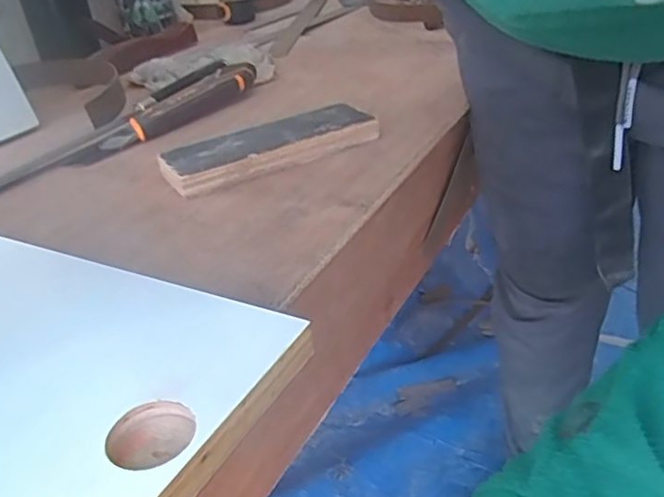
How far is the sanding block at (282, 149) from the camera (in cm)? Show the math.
Edges: (164, 178), (373, 116)
Actual size: about 17.9 cm
Size in the image = sqrt((373 - 164)^2 + (178 - 116)^2) = 218 px
Focal length: about 600 px
Depth = focal length * actual size / size in the image = 600 * 17.9 / 218 = 49.3 cm
